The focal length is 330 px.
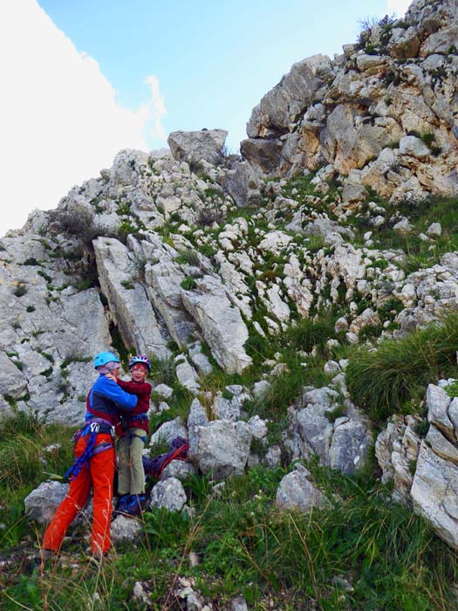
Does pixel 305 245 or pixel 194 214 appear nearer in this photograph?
pixel 305 245

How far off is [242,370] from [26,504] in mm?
4701

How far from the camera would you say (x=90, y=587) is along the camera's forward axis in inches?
117

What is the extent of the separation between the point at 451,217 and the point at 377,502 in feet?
35.7

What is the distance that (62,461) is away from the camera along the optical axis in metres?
5.26

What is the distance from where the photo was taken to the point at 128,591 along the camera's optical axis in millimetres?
2912

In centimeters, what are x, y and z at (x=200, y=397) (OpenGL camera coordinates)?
(-57, -183, -659)

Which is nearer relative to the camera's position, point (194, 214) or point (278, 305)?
point (278, 305)

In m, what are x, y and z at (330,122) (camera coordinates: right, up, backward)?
(5.06, 9.13, -16.59)

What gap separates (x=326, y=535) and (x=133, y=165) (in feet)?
60.4

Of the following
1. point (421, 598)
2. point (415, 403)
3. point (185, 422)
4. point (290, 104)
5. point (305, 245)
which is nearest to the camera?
point (421, 598)

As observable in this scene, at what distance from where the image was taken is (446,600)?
2.65 metres

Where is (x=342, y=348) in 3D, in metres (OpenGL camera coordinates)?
(2.49, -0.95, -7.28)

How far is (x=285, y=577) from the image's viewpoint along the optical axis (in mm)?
3000

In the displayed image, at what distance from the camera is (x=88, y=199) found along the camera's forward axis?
16.3 metres

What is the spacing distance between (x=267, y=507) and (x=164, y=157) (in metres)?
18.3

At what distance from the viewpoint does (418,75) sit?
46.9 feet

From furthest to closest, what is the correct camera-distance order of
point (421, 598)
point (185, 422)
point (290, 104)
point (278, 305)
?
point (290, 104), point (278, 305), point (185, 422), point (421, 598)

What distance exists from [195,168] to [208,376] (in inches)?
564

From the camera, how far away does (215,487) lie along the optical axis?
4250 millimetres

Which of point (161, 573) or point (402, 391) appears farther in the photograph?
point (402, 391)

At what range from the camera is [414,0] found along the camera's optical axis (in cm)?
1648

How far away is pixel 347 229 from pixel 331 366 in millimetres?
7696
